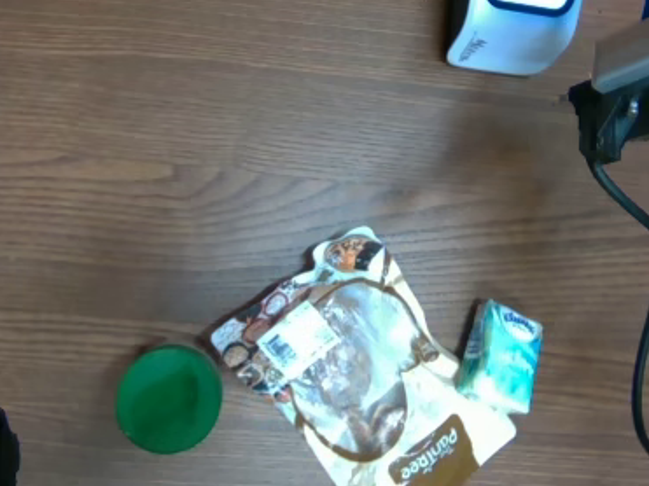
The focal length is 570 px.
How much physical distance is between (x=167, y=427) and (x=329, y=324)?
13.6 centimetres

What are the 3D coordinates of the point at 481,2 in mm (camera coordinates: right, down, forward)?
(118, -181, 431)

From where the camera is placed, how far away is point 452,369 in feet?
1.49

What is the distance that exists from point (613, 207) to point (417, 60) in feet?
0.71

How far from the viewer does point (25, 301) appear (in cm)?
42.0

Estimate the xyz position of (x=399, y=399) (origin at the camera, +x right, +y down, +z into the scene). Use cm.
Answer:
(5.7, 12.0, 43.7)

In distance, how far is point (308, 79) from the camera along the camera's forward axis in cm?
47.1

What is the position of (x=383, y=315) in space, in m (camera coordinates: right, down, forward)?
(0.045, 0.056, 0.441)

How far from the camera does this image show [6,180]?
1.394ft

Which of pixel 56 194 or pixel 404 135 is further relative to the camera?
pixel 404 135

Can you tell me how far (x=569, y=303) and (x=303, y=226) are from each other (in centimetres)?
23.8

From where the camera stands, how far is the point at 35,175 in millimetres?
429

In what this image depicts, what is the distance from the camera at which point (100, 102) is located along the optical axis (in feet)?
1.45

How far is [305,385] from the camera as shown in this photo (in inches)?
16.75

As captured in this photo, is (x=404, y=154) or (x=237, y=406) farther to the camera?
(x=404, y=154)

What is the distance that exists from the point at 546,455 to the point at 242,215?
321mm

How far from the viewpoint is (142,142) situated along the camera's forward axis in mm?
444

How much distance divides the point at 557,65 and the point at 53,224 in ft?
1.46

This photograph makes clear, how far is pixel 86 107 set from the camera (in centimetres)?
44.0

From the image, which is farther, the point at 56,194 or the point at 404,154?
the point at 404,154

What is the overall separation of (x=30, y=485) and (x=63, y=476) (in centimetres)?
2.4
